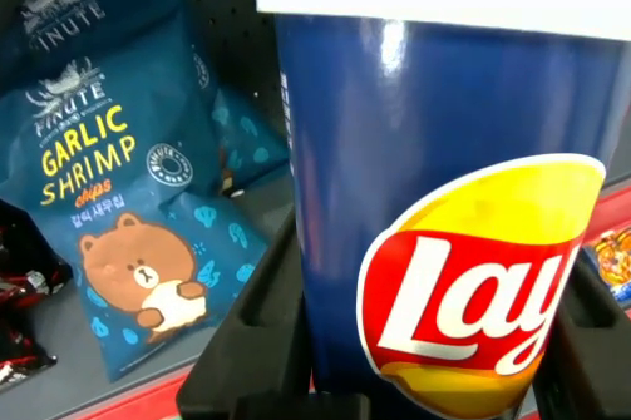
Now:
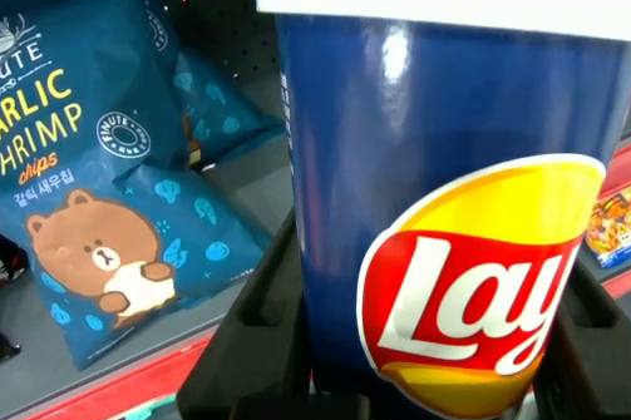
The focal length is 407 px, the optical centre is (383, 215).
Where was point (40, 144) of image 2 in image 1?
[97, 172]
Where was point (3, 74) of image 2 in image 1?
[68, 109]
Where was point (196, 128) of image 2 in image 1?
[230, 158]
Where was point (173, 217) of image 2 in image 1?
[209, 240]
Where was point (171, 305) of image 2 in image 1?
[200, 322]
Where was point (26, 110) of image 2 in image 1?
[87, 142]
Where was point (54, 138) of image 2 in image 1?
[109, 167]
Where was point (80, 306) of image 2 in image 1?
[119, 320]
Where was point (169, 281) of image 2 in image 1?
[201, 300]
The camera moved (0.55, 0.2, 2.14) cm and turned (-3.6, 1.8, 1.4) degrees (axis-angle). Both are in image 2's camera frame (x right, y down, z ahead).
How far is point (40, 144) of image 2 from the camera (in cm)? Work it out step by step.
In image 1: (97, 172)
Lens distortion: small
Without the rotation = (97, 172) rotated by (3.6, -1.8, -1.4) degrees = (74, 152)
Shift in x = 74 - 40 = 34 px
Pixels from centre = 74 - 383 = -309 px
Depth = (focal length · move right - pixels from centre · move ahead) / shift = (407 · 0.55 - (-309) · 2.14) / 34 = (223.85 - (-661.26)) / 34 = 885.11 / 34 = 26.0 cm
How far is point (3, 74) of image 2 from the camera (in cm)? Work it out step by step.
In image 1: (68, 109)
Lens distortion: too large to triangulate
Depth by eye ≈ 26.8 cm
